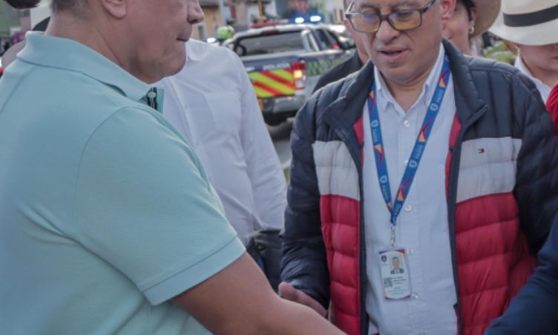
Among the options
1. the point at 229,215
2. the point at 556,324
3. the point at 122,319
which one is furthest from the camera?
the point at 229,215

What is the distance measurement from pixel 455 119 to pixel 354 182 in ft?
1.30

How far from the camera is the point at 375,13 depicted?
3.04 m

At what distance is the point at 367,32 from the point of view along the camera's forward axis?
3.03 meters

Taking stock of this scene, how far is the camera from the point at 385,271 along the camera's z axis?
2836 millimetres

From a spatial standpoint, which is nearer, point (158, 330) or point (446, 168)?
point (158, 330)

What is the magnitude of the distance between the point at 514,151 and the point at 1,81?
1599 mm

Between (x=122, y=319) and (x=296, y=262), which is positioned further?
(x=296, y=262)

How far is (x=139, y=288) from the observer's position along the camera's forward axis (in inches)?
71.8

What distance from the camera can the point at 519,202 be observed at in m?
2.83

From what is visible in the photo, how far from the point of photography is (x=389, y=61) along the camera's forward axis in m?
2.98

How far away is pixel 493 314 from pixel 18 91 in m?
1.63

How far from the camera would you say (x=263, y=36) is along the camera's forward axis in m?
16.8

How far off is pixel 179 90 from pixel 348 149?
1.14 meters

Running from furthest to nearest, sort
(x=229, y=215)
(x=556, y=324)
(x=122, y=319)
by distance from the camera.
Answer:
(x=229, y=215) > (x=556, y=324) > (x=122, y=319)

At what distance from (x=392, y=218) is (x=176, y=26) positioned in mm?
1100

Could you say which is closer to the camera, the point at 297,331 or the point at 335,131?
the point at 297,331

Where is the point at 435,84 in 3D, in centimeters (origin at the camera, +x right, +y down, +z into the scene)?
(54, -29, 296)

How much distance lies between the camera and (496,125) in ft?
9.17

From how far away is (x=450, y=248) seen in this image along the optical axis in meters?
2.77

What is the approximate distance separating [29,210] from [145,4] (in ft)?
1.76

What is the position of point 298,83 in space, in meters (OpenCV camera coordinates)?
(0.36, -1.52, 15.69)

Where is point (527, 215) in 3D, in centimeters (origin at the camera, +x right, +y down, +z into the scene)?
(83, 16, 284)
